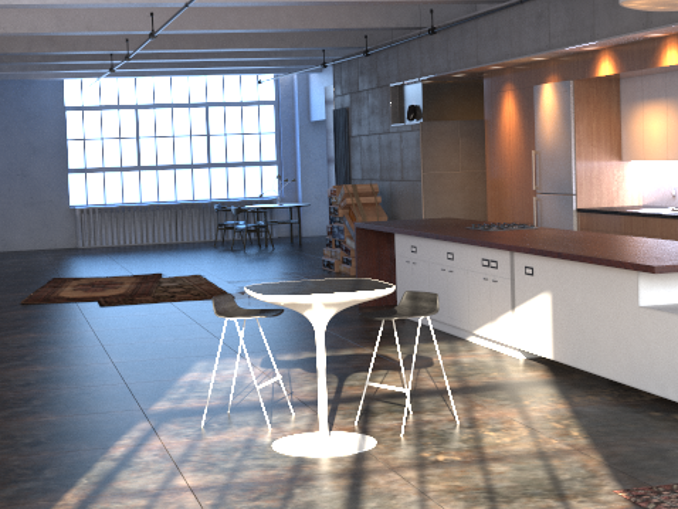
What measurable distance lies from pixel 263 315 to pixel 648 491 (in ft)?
9.03

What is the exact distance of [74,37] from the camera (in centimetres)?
1900

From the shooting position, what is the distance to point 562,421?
26.0ft

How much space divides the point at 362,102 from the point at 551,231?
8.73 m

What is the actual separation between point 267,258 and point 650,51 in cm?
1062

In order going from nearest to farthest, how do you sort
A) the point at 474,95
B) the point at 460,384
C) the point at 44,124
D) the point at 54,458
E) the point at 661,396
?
the point at 54,458
the point at 661,396
the point at 460,384
the point at 474,95
the point at 44,124

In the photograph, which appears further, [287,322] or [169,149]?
[169,149]

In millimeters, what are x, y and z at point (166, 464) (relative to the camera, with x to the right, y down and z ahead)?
(-980, 1193, 7132)

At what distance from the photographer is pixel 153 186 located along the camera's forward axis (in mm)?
26931

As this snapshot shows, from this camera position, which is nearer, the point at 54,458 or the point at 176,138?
the point at 54,458

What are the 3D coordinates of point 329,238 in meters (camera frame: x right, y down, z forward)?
(-0.15, -0.24, 19.40)

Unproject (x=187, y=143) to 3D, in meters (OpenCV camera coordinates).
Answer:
(-3.28, -2.40, 27.07)

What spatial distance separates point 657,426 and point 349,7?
10.6 metres

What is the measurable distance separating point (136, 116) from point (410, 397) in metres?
18.9

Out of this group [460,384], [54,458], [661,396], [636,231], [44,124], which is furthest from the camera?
[44,124]

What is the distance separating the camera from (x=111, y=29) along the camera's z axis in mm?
16357

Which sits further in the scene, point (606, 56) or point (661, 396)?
point (606, 56)

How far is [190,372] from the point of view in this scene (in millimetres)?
10228

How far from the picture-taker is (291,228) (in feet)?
83.8

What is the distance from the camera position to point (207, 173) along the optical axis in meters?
27.2

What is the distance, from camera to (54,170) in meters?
26.2

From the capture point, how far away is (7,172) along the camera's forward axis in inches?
1023

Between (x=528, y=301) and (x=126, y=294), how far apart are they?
764 cm
